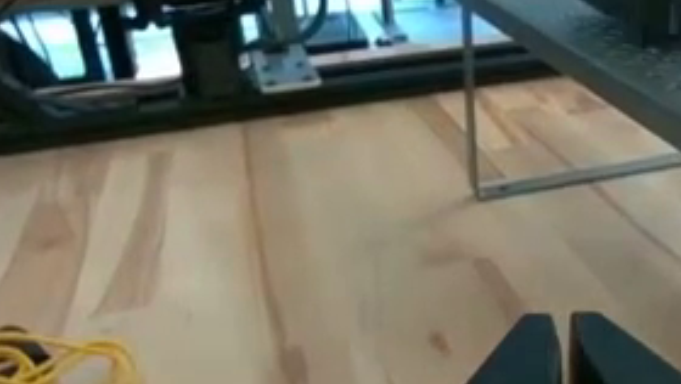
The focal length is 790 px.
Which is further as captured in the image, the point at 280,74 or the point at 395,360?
the point at 280,74

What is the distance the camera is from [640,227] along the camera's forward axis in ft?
1.430

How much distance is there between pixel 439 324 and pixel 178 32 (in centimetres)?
39.0

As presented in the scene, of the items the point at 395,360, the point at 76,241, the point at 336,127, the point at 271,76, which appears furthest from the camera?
the point at 271,76

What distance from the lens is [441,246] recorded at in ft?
1.479

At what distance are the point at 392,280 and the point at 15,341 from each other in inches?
6.87

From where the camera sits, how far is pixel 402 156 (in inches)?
22.79

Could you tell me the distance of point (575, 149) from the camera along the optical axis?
1.815 ft

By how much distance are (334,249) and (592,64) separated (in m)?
0.221

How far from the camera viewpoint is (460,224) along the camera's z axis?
18.49 inches

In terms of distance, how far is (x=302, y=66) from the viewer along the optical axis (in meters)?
0.727

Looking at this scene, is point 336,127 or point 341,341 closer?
point 341,341

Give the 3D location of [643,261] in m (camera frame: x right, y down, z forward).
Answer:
(0.161, 0.037, 0.403)

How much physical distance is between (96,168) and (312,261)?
244mm

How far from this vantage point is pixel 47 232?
1.762 feet

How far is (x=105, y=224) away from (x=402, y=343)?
0.798ft

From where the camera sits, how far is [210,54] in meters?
0.684

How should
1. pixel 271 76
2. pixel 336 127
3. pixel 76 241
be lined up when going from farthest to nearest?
pixel 271 76
pixel 336 127
pixel 76 241

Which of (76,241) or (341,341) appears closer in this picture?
(341,341)

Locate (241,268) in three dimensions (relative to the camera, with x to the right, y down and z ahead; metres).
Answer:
(-0.052, 0.043, 0.459)

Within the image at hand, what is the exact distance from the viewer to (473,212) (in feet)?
1.590

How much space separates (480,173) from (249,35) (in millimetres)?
317

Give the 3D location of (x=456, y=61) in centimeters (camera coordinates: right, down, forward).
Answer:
(10.8, -12.0, 73.6)
